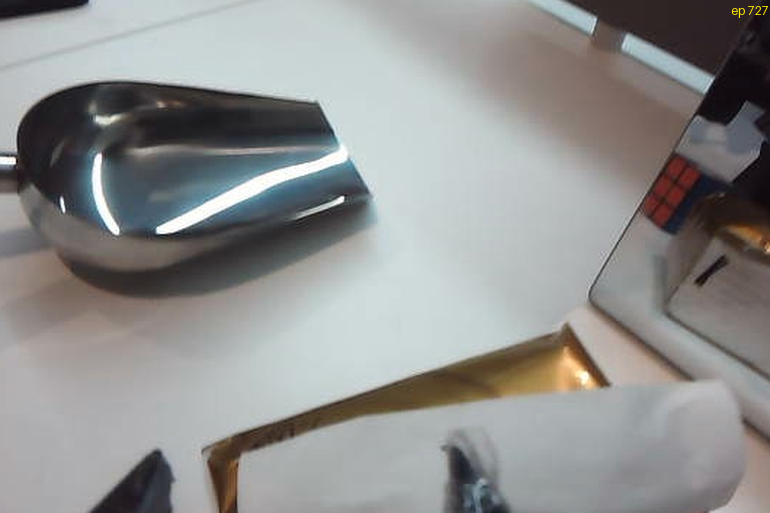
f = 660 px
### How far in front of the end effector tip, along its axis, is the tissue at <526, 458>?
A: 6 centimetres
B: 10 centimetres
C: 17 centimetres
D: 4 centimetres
D

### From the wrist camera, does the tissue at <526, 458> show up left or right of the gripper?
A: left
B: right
B

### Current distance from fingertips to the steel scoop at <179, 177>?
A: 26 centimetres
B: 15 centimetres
A

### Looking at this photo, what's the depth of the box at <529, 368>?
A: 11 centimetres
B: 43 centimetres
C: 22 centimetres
C

